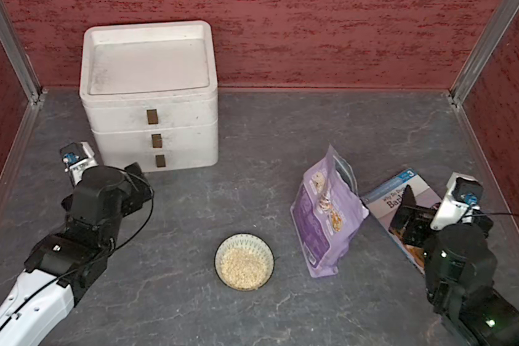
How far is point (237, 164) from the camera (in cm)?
107.8
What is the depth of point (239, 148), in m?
1.09
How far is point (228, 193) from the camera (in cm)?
102.4
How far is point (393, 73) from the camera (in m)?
1.22
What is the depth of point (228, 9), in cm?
106.6
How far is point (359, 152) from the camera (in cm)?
110.3
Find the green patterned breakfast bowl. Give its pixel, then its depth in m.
(244, 261), 0.867 m
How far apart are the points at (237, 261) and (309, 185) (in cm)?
20.7
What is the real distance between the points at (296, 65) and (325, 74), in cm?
9.4
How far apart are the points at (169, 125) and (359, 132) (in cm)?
50.8
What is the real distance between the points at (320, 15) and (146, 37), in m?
0.42
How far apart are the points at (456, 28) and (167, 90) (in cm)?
74.9
